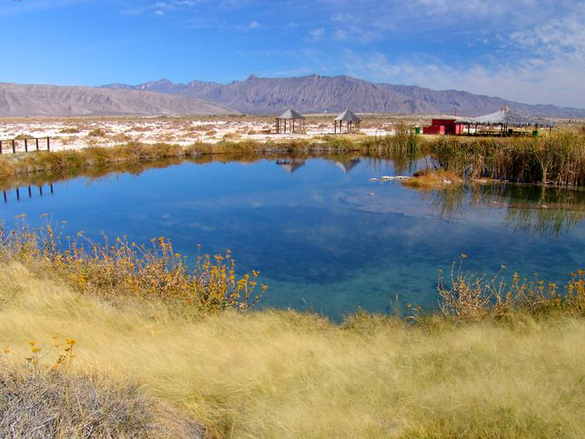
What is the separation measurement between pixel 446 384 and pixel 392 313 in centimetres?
342

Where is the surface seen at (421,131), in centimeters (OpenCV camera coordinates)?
(955, -653, 3724)

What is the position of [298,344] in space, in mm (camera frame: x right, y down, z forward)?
(61, 1207, 4809)

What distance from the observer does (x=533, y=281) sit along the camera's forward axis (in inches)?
338

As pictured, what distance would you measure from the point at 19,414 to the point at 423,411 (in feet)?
8.32

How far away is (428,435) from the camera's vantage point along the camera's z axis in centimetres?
319

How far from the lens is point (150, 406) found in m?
3.24

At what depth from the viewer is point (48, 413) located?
9.50 ft

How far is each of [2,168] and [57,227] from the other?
33.1 feet

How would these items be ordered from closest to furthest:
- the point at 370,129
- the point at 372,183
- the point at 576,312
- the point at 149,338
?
the point at 149,338 → the point at 576,312 → the point at 372,183 → the point at 370,129

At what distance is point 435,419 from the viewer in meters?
3.35

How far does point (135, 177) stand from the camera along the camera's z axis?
2214 cm

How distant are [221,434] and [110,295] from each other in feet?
10.6

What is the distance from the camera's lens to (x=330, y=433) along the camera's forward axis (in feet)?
10.4

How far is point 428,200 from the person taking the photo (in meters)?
16.7

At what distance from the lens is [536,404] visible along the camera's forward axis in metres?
3.39

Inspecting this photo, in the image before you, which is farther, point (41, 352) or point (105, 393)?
point (41, 352)

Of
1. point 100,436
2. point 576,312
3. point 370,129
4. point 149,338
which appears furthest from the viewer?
point 370,129

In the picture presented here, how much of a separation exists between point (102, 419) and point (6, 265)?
4662 mm

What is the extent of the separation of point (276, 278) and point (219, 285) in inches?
92.9

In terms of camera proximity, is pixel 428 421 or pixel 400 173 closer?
pixel 428 421

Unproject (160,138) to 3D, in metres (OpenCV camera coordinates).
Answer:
(-10.30, -6.33, 38.88)
